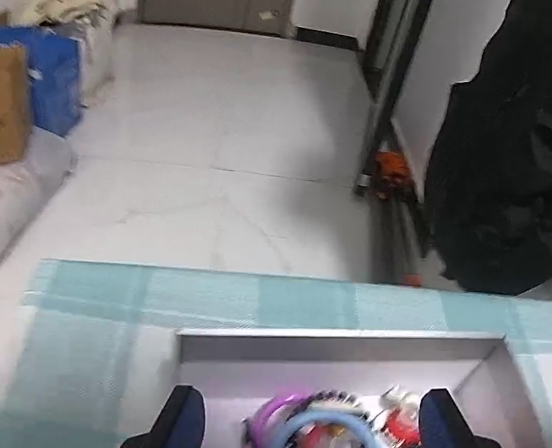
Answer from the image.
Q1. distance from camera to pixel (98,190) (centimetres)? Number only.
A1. 103.4

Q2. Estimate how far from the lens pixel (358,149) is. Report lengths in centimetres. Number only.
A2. 139.0

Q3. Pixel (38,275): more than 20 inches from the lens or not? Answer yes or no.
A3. no

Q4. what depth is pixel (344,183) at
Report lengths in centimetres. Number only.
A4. 121.6

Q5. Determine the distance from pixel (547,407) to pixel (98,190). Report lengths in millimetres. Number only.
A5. 1032

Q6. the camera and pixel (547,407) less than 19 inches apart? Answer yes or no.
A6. yes

